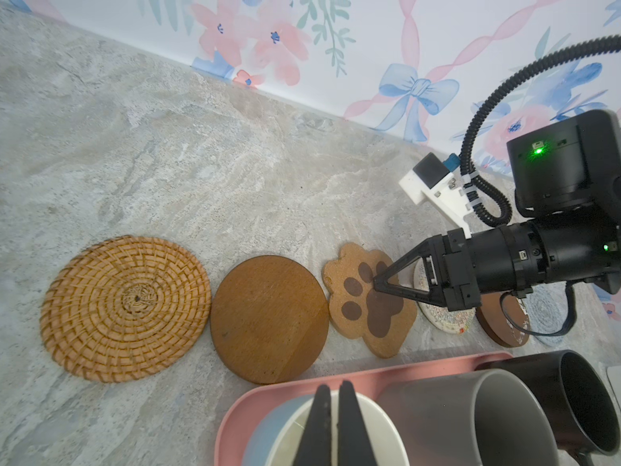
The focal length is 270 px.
Is it the rattan coaster at <126, 307> or the black mug at <581, 390> that's farther from the camera? Use a full sentence.
Of the rattan coaster at <126, 307> and the black mug at <581, 390>, the one sitting further away is the black mug.
What does the brown round coaster at <269, 319> measure across, in centimeters? Use a full sentence.
The brown round coaster at <269, 319> is approximately 10.6 centimetres in width.
